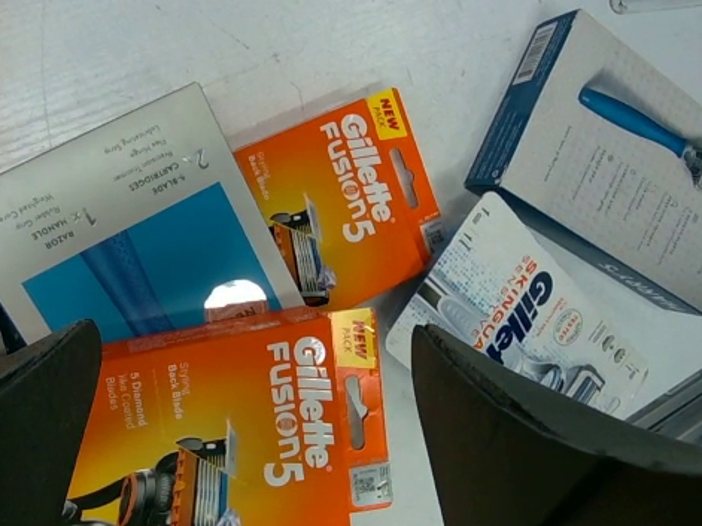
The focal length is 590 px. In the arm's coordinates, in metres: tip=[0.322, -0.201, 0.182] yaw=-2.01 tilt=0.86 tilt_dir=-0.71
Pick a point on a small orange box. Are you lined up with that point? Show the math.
Small orange box: at (337, 184)
Spot straight below the gripper: (193, 289)
Offset right in the picture ≈ 0.080 m
Offset up in the picture ≈ 0.049 m
Picture right, in the arm's axes = (cos(yaw), sin(yaw)) = (cos(-2.01), sin(-2.01)) = (-0.425, -0.905)
Picture up, in the arm's axes = (-sin(yaw), cos(yaw)) = (0.905, -0.425)
Move = offset right × picture right + offset up × picture up = 0.080 × (-0.425, -0.905) + 0.049 × (0.905, -0.425) = (0.010, -0.093) m
Target = tip + move = (0.322, -0.201) + (0.010, -0.093) = (0.332, -0.294) m
Distance to move = √(0.010² + (-0.093)²) = 0.094 m
Lined up (within 0.02 m)? 0.094 ≥ 0.02, so no
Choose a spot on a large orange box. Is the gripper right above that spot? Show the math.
Large orange box: at (231, 452)
Spot straight below the gripper: (193, 289)
Offset right in the picture ≈ 0.013 m
Offset up in the picture ≈ -0.066 m
Picture right, in the arm's axes = (cos(yaw), sin(yaw)) = (cos(-2.01), sin(-2.01)) = (-0.425, -0.905)
Picture up, in the arm's axes = (-sin(yaw), cos(yaw)) = (0.905, -0.425)
Move = offset right × picture right + offset up × picture up = 0.013 × (-0.425, -0.905) + (-0.066) × (0.905, -0.425) = (-0.065, 0.016) m
Target = tip + move = (0.322, -0.201) + (-0.065, 0.016) = (0.257, -0.185) m
Distance to move = √((-0.065)² + 0.016²) = 0.067 m
Lined up (within 0.02 m)? 0.067 ≥ 0.02, so no
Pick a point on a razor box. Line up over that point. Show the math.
Razor box: at (605, 158)
Spot straight below the gripper: (193, 289)
Offset right in the picture ≈ 0.244 m
Offset up in the picture ≈ 0.068 m
Picture right, in the arm's axes = (cos(yaw), sin(yaw)) = (cos(-2.01), sin(-2.01)) = (-0.425, -0.905)
Picture up, in the arm's axes = (-sin(yaw), cos(yaw)) = (0.905, -0.425)
Move = offset right × picture right + offset up × picture up = 0.244 × (-0.425, -0.905) + 0.068 × (0.905, -0.425) = (-0.042, -0.250) m
Target = tip + move = (0.322, -0.201) + (-0.042, -0.250) = (0.280, -0.451) m
Distance to move = √((-0.042)² + (-0.250)²) = 0.254 m
Lined up already (within 0.02 m)? 0.254 ≥ 0.02, so no
